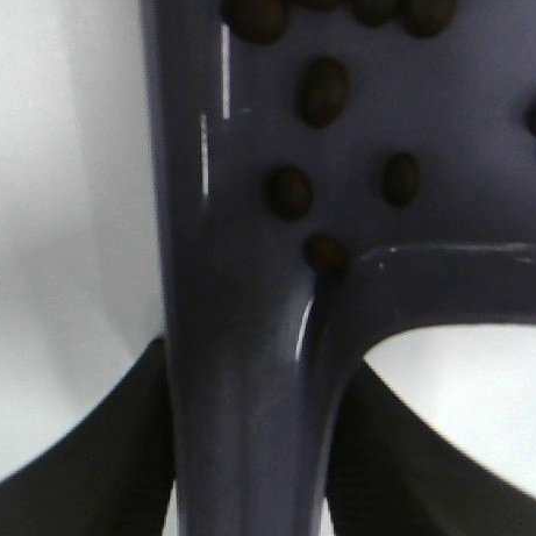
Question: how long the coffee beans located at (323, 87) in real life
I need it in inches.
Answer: 0.5 inches

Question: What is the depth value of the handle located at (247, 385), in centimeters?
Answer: 12.7 centimeters

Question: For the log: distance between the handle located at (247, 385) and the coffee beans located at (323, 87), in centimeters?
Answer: 6.6 centimeters

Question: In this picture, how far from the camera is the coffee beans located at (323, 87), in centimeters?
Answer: 9.9 centimeters

